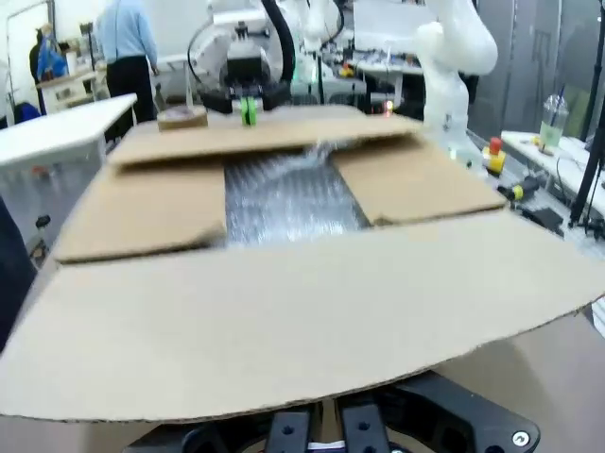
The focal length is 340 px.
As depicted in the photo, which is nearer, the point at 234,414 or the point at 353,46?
the point at 234,414

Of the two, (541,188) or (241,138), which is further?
(541,188)

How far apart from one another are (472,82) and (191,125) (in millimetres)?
2783

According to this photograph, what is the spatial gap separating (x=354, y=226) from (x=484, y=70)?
616 millimetres

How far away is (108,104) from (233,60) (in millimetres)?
1033

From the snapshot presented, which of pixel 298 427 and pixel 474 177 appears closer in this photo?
pixel 298 427

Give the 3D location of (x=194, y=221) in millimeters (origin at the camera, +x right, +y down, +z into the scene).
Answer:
(-77, -13, 225)

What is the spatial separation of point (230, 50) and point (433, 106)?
0.512 meters

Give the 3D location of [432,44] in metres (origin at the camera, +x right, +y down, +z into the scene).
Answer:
(0.288, -0.449, 0.656)

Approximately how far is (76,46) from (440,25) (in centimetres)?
468.2

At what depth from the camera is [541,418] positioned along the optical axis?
201mm

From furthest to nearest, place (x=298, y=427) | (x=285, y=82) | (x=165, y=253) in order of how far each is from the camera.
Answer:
(x=285, y=82)
(x=165, y=253)
(x=298, y=427)

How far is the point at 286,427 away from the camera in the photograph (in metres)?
0.083

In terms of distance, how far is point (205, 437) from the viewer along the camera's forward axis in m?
0.083

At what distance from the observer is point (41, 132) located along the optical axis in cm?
90.1

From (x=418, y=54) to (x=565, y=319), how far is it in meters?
0.694

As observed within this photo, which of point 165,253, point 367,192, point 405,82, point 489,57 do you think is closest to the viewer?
point 165,253

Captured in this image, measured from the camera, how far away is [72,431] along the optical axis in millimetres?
185

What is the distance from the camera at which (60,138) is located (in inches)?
31.80

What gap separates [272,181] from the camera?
0.931ft

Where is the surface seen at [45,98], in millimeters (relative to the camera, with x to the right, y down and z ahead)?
(-2875, -1570, 2737)

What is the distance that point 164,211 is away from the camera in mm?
235

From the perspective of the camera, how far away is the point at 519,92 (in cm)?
250.7
